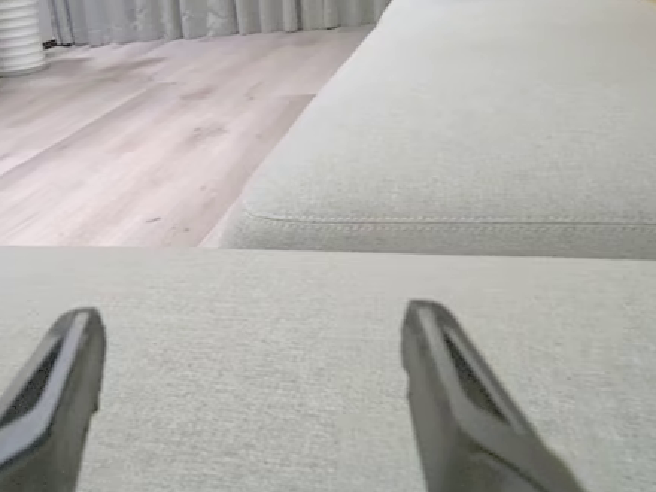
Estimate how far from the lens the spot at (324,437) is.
282 millimetres
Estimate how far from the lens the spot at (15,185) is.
1805 millimetres
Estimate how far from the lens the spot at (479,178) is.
634 millimetres
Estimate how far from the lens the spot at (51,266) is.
467 millimetres
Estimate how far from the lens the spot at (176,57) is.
3284 millimetres
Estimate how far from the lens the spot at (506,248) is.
603 millimetres
